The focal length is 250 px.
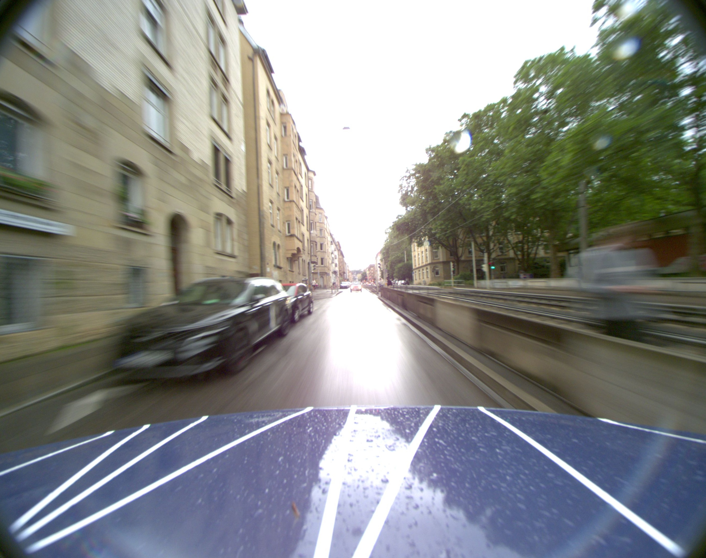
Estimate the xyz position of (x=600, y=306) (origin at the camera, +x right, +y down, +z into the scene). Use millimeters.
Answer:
(2598, 264, 2617)

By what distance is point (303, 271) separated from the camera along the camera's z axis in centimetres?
3072

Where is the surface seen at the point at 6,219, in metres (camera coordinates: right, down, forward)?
(-6.57, -1.18, 4.68)

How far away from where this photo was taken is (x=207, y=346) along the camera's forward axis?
12.3ft

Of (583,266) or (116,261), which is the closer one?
(583,266)

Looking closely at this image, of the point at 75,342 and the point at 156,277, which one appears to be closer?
the point at 75,342

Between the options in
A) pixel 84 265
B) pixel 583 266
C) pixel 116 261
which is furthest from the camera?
pixel 116 261

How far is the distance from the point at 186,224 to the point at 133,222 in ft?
8.50

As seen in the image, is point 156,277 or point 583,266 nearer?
point 583,266

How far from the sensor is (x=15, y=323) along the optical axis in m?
5.74

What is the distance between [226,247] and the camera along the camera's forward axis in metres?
13.3

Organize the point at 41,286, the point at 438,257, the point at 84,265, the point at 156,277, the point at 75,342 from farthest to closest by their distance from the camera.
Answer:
the point at 438,257
the point at 156,277
the point at 84,265
the point at 75,342
the point at 41,286

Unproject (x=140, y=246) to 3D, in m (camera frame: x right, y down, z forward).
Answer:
(-6.65, -1.09, 7.73)

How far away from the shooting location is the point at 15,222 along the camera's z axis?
15.7ft

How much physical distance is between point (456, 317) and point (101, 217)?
9.25 m

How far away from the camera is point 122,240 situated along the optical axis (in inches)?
281

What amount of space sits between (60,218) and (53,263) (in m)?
1.06

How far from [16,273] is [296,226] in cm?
1935

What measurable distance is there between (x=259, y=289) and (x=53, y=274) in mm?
4346

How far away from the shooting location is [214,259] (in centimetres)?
1167

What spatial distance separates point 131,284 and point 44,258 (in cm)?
243

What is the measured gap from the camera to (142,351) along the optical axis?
11.3 ft

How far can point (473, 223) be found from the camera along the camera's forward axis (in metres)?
29.8
